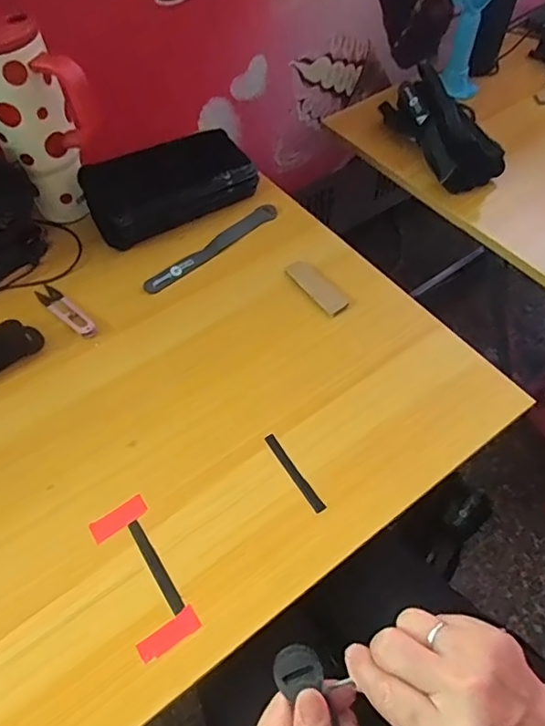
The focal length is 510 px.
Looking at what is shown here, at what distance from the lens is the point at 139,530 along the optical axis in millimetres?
437

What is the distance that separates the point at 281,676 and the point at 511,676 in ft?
0.416

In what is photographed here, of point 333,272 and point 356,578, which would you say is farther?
point 333,272

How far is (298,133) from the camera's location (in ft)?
2.977

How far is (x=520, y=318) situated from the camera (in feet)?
4.034

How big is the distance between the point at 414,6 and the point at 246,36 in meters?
0.338

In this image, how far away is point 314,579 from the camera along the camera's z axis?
440 mm

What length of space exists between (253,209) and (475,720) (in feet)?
1.865

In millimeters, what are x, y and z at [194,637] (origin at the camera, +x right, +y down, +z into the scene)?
(-60, 211, 394)

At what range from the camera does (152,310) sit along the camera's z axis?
22.29 inches

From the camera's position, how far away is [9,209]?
0.575 meters

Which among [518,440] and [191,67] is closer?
[191,67]

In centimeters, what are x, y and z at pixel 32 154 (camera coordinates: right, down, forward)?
(-26.5, -23.0, 56.9)

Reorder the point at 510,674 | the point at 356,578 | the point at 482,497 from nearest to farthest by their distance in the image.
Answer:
the point at 510,674
the point at 356,578
the point at 482,497

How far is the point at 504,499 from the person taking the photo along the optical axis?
1.006m

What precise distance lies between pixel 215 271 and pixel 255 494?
0.881 feet

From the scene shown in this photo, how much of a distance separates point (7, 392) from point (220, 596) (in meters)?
0.291

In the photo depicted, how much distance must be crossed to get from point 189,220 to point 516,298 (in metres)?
0.836

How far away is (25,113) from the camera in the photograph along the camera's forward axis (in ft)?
1.757

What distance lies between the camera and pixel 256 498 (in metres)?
0.454

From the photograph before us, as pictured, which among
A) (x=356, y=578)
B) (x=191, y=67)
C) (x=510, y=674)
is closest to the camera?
(x=510, y=674)

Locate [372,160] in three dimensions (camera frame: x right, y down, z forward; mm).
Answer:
(155, -313, 794)

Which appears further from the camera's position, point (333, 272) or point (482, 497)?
point (482, 497)
